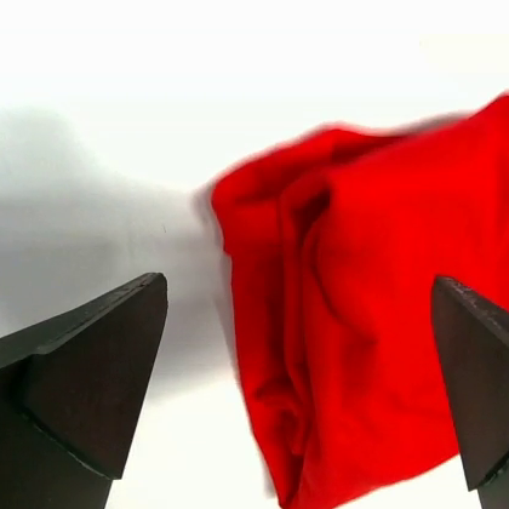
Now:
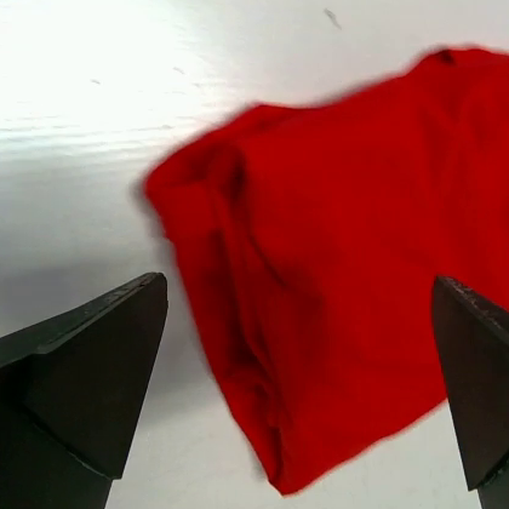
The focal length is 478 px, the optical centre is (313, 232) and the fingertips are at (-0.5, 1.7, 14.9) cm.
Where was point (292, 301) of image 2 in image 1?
[342, 338]
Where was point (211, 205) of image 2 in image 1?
[278, 225]
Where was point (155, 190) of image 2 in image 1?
[220, 200]
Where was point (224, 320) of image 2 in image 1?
[268, 343]
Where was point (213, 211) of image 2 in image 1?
[279, 231]
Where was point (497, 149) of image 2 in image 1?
out of view
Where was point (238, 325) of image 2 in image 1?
[281, 350]
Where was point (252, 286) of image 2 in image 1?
[306, 316]
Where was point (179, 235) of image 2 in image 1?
[238, 250]
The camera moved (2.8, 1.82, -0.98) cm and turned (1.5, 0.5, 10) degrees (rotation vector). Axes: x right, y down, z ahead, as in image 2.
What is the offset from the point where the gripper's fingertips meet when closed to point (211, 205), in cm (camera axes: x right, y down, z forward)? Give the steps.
Match in image 1: (278, 225)
Lens distortion: small
With the camera's turn undone = (278, 225) rotated by (-1.5, -0.5, -10) degrees = (274, 244)
Parallax in x = 274 - 211 = 63 px
Pixels from centre = 274 - 313 = -39 px
Depth = (focal length * move right - pixels from centre * move ahead) / parallax = (478 * 2.8 - (-39) * (-0.98)) / 63 = (1338.4 - 38.22) / 63 = 1300.18 / 63 = 20.6 cm
Right of the camera = (x - centre x) * depth / focal length = (211 - 313) * 20.6 / 478 = -4.4 cm
Down from the camera = (y - centre y) * depth / focal length = (205 - 232) * 20.6 / 478 = -1.2 cm
Offset = (right, down, depth) - fingertips = (-4.4, -1.2, 20.6) - (-0.5, 1.7, 14.9) = (-3.9, -2.9, 5.7) cm
Between the fingers? no
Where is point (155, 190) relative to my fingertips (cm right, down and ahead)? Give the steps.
Match in image 1: (220, 200)
Lens distortion: small
With the camera's turn undone = (220, 200) rotated by (-1.5, -0.5, -10) degrees = (213, 229)
Parallax in x = 213 - 155 = 58 px
Pixels from centre = 213 - 313 = -100 px
Depth = (focal length * move right - pixels from centre * move ahead) / parallax = (478 * 2.8 - (-100) * (-0.98)) / 58 = (1338.4 - 98) / 58 = 1240.4 / 58 = 21.4 cm
Right of the camera = (x - centre x) * depth / focal length = (155 - 313) * 21.4 / 478 = -7.1 cm
Down from the camera = (y - centre y) * depth / focal length = (190 - 232) * 21.4 / 478 = -1.9 cm
Offset = (right, down, depth) - fingertips = (-7.1, -1.9, 21.4) - (-0.5, 1.7, 14.9) = (-6.6, -3.6, 6.5) cm
Between the fingers? no
